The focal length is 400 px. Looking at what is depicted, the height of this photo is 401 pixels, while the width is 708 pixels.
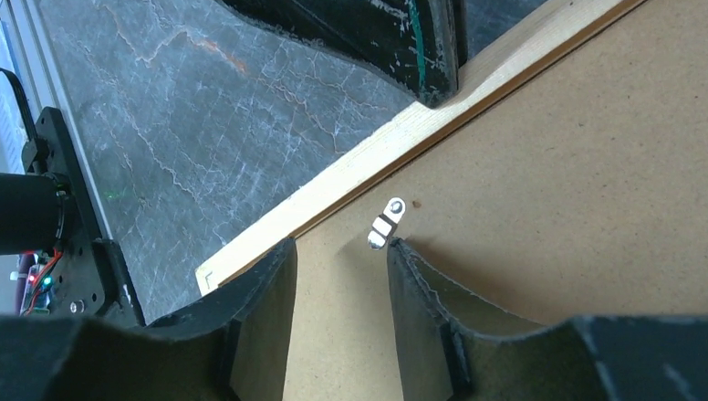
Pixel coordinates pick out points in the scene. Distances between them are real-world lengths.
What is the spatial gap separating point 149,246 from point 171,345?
0.830ft

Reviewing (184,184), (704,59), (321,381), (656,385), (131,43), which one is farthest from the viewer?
(131,43)

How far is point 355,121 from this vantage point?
0.592 ft

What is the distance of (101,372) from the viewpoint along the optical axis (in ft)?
0.11

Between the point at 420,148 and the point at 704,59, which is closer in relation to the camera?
the point at 704,59

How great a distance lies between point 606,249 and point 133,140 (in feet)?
0.96

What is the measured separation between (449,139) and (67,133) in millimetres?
344

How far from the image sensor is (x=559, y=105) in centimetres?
12.7

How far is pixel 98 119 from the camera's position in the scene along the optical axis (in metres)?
0.31

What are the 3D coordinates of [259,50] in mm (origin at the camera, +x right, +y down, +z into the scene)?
(-52, -83, 217)

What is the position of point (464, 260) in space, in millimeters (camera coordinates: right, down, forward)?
(39, 21, 141)

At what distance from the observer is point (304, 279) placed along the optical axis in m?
0.18

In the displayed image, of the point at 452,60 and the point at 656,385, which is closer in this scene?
the point at 656,385

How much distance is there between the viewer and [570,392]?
1.35 inches

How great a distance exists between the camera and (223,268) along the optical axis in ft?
0.64

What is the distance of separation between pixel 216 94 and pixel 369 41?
143mm

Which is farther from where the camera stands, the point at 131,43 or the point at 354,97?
the point at 131,43

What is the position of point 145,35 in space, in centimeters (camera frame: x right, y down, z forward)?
(-15.1, -12.0, 28.0)

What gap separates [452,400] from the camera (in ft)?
0.20

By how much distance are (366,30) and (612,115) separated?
79mm

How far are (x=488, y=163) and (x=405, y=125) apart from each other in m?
0.03

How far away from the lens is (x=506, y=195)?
0.442ft

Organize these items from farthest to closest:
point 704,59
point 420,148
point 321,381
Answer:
1. point 321,381
2. point 420,148
3. point 704,59
